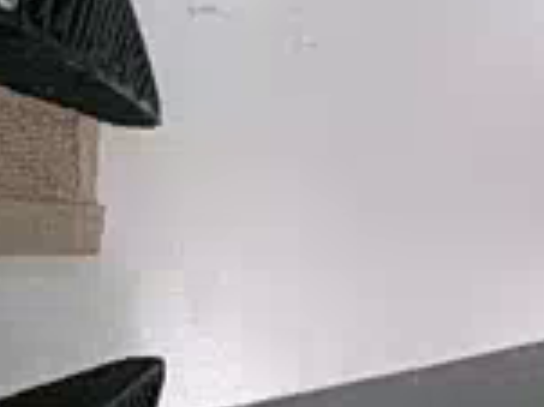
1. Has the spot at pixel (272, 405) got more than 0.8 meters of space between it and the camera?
Yes
